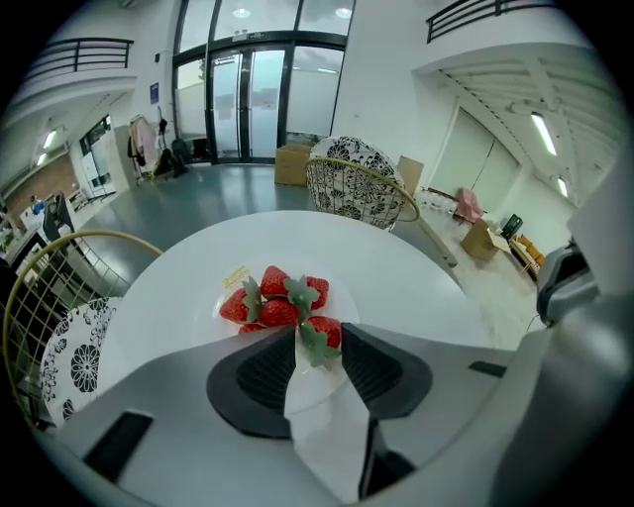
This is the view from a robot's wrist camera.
<question>Estimate depth: the plate at (343, 301). Use feet.</question>
<answer>approx. 0.5 feet</answer>
<question>Estimate depth: the surface at (331, 114). Use feet.</question>
<answer>approx. 7.3 feet</answer>
<question>Estimate depth: the surface at (202, 173). Use feet.</question>
<answer>approx. 7.8 feet</answer>
